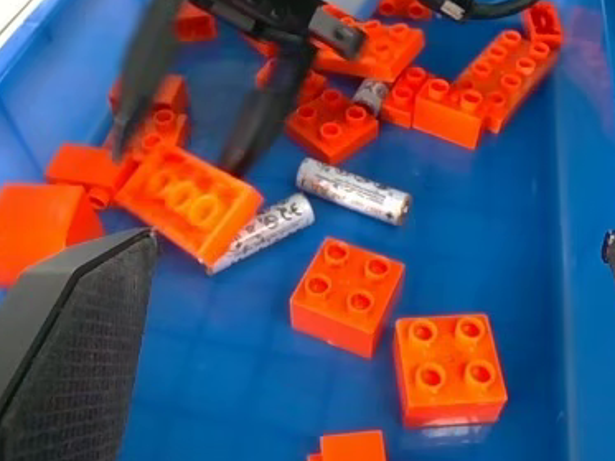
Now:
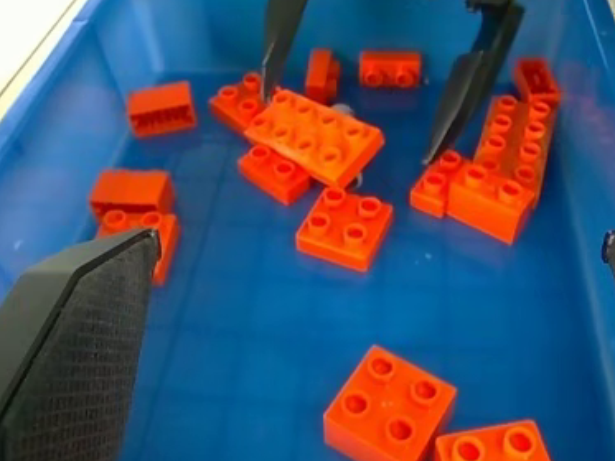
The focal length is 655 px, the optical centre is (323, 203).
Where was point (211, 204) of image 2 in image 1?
[221, 109]
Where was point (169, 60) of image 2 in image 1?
out of view
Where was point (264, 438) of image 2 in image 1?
[246, 310]
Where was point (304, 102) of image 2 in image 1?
hidden
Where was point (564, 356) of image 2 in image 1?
[527, 269]
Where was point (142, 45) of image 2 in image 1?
out of view
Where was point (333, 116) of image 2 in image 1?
hidden
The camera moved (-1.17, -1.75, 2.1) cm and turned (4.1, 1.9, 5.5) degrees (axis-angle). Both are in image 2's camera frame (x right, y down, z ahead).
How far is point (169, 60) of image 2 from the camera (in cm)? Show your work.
In image 1: out of view, so can't triangulate
Depth by eye ≈ 34.0 cm
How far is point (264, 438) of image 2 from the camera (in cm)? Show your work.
In image 1: (246, 310)
Lens distortion: small
With the camera's turn undone = (246, 310) rotated by (-4.1, -1.9, -5.5) degrees = (236, 367)
Parallax in y = 367 - 438 = -71 px
Pixels from centre = 367 - 203 = 164 px
Depth = (focal length × move down - pixels from centre × move ahead) / parallax = (655 × (-1.75) - 164 × 2.1) / (-71) = (-1146.25 - 344.4) / (-71) = -1490.65 / (-71) = 21.0 cm
